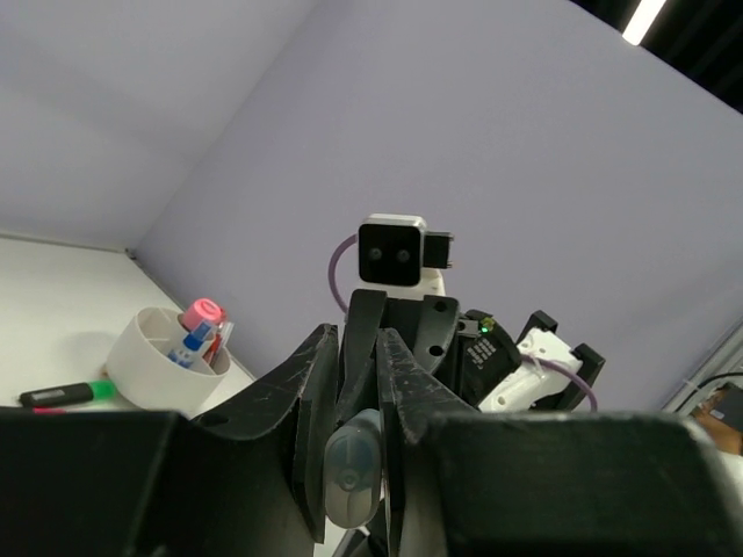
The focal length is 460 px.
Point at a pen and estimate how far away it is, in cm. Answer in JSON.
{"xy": [76, 393], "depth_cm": 52.7}
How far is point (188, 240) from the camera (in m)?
1.01
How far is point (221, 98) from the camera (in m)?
0.93
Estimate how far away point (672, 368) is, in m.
0.77
